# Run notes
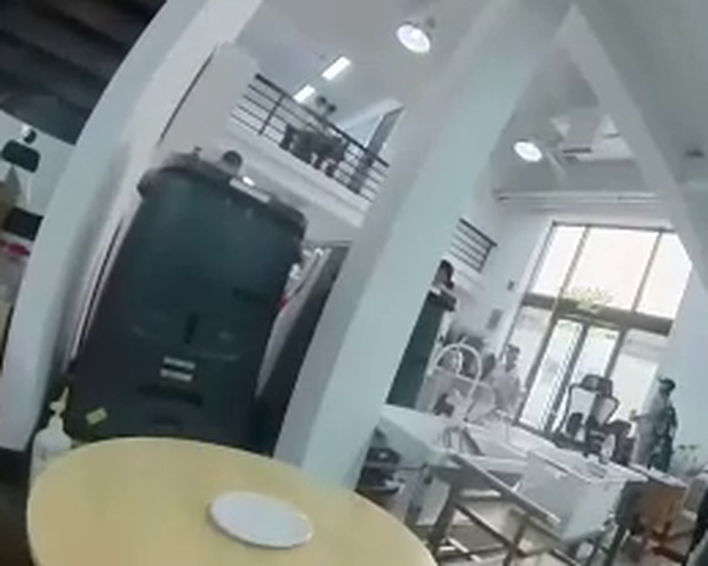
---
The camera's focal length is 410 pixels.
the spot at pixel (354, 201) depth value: 23.6 ft
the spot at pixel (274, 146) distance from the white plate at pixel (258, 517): 21.3 ft
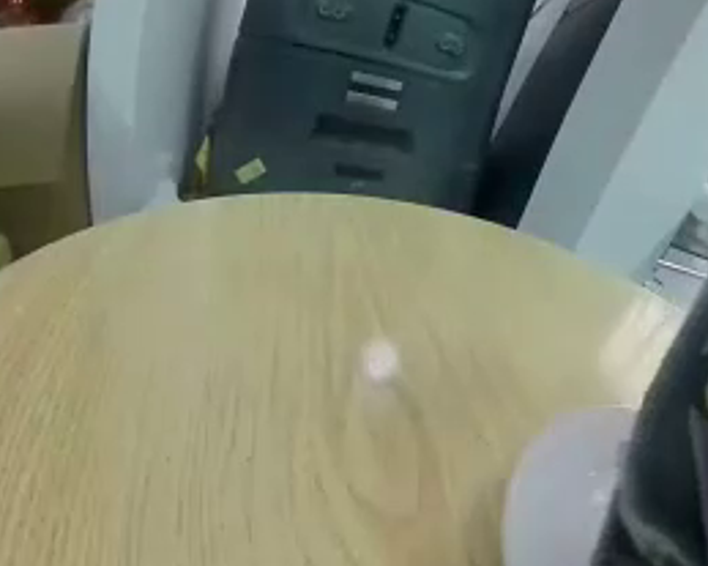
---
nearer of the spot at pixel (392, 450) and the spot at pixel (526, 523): the spot at pixel (526, 523)
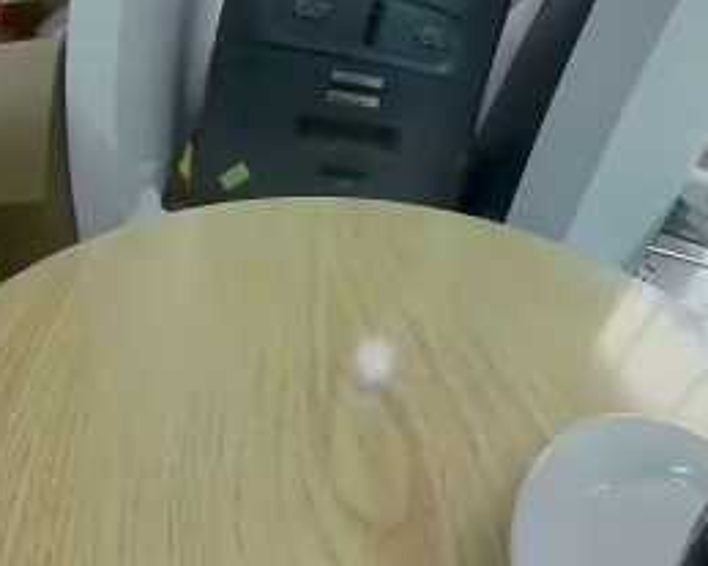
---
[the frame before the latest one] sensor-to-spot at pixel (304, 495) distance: 0.4 ft
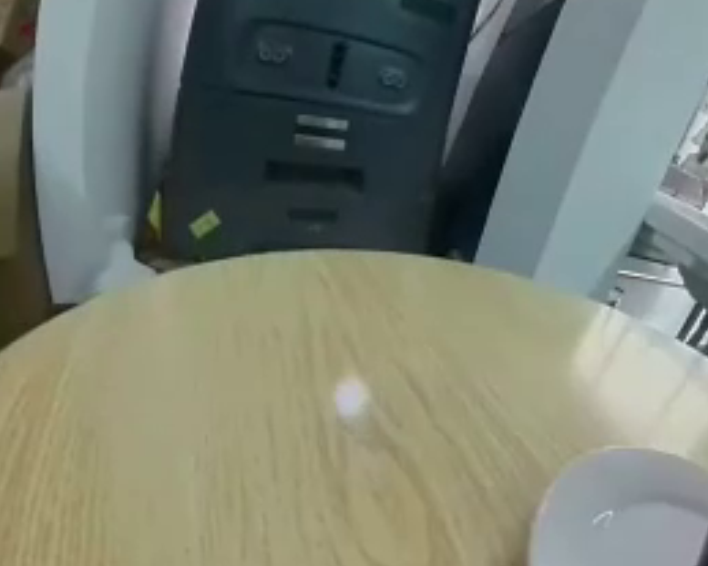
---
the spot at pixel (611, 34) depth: 1.9 ft
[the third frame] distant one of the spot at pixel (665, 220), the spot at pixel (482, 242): the spot at pixel (665, 220)
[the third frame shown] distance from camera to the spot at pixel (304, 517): 0.4 ft
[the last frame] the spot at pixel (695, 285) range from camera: 1.9 ft
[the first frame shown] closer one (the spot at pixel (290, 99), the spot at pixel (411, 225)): the spot at pixel (411, 225)
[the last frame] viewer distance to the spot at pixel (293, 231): 3.1 ft
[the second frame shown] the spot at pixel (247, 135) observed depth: 3.0 ft
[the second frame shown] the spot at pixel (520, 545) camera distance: 0.4 ft
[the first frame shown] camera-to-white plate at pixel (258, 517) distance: 2.0 ft
